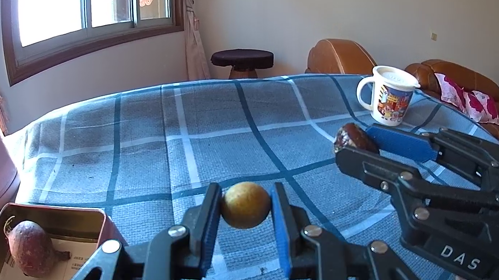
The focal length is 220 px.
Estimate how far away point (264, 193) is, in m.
0.11
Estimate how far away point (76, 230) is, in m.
0.14
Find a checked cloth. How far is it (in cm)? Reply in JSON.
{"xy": [143, 146], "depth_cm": 28.4}
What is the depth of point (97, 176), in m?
0.24
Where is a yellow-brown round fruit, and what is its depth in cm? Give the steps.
Location: (246, 205)
Edges: (246, 181), (246, 229)
Apparent span = 229 - 181 = 48 px
True span: about 2.5 cm
Distance = focal length * true span / apparent span = 220 * 2.5 / 48 = 11.5 cm
